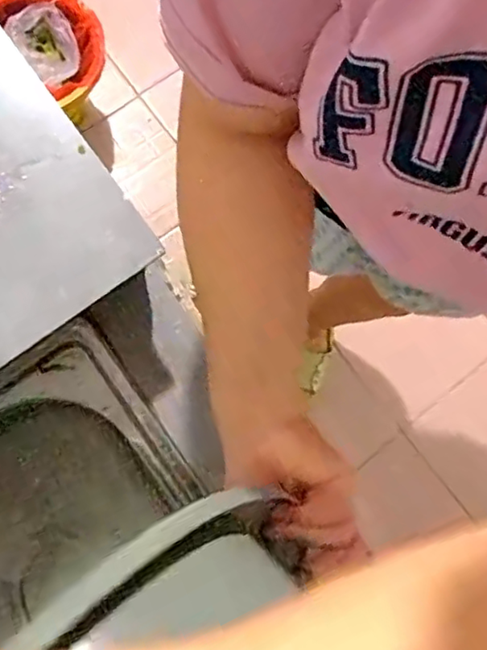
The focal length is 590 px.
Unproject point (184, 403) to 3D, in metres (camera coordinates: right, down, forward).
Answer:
(-0.059, 0.067, 0.568)

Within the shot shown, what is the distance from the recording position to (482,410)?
1288 mm

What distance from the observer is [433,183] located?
0.817 ft

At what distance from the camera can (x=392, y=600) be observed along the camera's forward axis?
0.718 ft

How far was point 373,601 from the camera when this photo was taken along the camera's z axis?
22.1 cm

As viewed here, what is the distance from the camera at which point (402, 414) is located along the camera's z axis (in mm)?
1299

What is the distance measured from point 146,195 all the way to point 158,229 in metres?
0.078

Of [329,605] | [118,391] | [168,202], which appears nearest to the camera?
[329,605]

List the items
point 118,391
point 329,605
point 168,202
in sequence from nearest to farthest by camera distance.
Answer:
point 329,605
point 118,391
point 168,202

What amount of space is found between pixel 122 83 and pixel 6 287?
2.967ft

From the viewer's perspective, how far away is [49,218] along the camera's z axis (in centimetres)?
44.2

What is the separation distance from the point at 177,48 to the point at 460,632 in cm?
24.9

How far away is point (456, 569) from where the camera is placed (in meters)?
0.223

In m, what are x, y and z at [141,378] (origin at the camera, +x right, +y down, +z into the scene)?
(-0.100, 0.046, 0.566)

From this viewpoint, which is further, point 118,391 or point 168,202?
point 168,202

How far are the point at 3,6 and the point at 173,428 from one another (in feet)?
2.654

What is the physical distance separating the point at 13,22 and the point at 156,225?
491 mm

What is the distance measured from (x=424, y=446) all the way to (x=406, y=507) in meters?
0.119

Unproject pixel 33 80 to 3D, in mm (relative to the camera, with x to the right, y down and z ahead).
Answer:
(-173, -202, 443)

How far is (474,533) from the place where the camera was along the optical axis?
0.240 meters

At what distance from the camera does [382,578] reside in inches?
9.03

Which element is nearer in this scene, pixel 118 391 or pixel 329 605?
pixel 329 605
